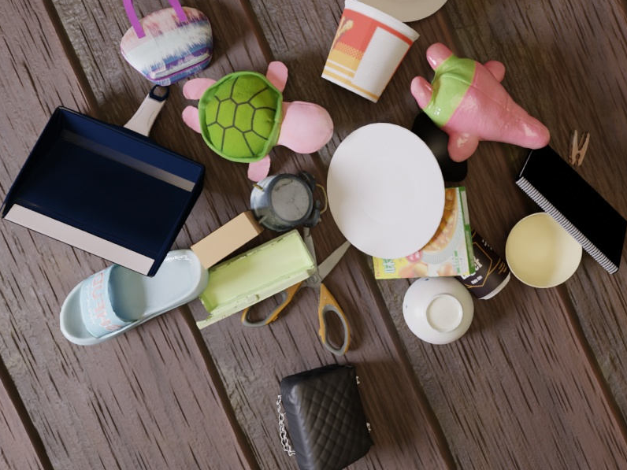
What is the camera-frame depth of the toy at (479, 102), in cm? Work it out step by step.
Edges: (428, 48), (547, 144)
Actual size parallel to the image plane ~ 23.9 cm
Apparent size = sqrt((547 - 428)**2 + (144 - 48)**2) = 153 px
Focal length ~ 720 px
Depth = focal length * actual size / apparent size = 720 * 23.9 / 153 = 112.5 cm
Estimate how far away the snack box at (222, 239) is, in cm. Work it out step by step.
Edges: (197, 257), (255, 219)
Actual size parallel to the image plane ~ 10.4 cm
Apparent size = sqrt((255 - 197)**2 + (257 - 219)**2) = 69 px
Depth = focal length * actual size / apparent size = 720 * 10.4 / 69 = 108.5 cm
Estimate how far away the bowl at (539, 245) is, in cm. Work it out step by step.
Edges: (513, 226), (567, 280)
Actual size parallel to the image plane ~ 12.1 cm
Apparent size = sqrt((567 - 513)**2 + (280 - 226)**2) = 76 px
Depth = focal length * actual size / apparent size = 720 * 12.1 / 76 = 114.6 cm
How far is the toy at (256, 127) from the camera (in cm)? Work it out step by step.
Edges: (184, 83), (267, 175)
Actual size parallel to the image plane ~ 18.9 cm
Apparent size = sqrt((267 - 184)**2 + (175 - 83)**2) = 124 px
Depth = focal length * actual size / apparent size = 720 * 18.9 / 124 = 109.7 cm
